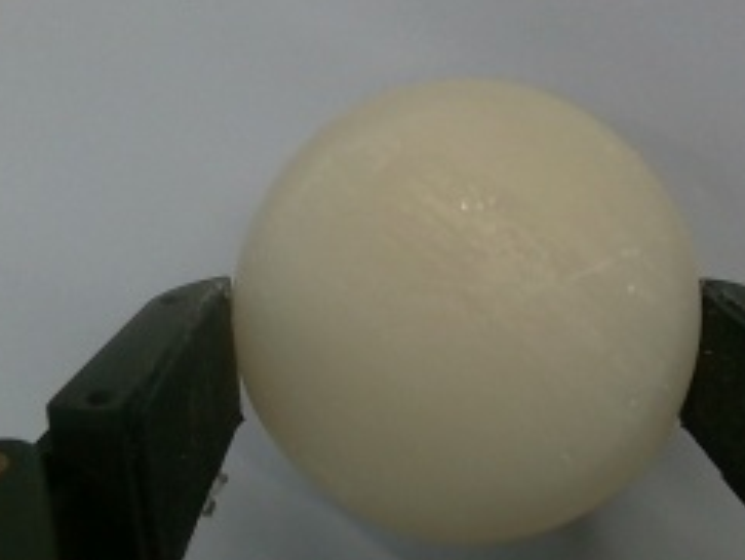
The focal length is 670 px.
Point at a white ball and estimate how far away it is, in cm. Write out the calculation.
Location: (466, 296)
Edge pixels: (235, 310), (697, 310)
Apparent size = 697 - 235 = 462 px
Real size ≈ 5.7 cm
Distance from the camera = focal length · real size / apparent size = 670 · 5.7 / 462 = 8.3 cm
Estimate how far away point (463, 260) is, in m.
0.076
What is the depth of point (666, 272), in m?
0.080
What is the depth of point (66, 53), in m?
0.134
